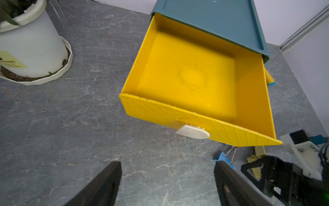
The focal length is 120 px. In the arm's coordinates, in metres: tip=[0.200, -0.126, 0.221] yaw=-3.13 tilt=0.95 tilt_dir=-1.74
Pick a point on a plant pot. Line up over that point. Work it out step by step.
Plant pot: at (31, 44)
Spot straight below the gripper: (144, 164)
Offset right in the image: about -0.265 m
Offset up in the image: about 0.216 m
Image right, in the arm's axes = (cos(yaw), sin(yaw)) = (cos(-3.13), sin(-3.13)) = (-1.000, -0.012)
Image up, in the arm's axes = (-sin(yaw), cos(yaw)) = (0.012, -1.000)
Move = offset right * image right + offset up * image up = -0.265 * (-1.000, -0.012) + 0.216 * (0.012, -1.000) = (0.268, -0.213) m
Goal = tip + move = (0.200, -0.126) + (0.268, -0.213) = (0.468, -0.339) m
Distance to move = sqrt(0.268^2 + (-0.213)^2) = 0.342 m
Lined up before moving (within 0.02 m)? 0.342 >= 0.02, so no
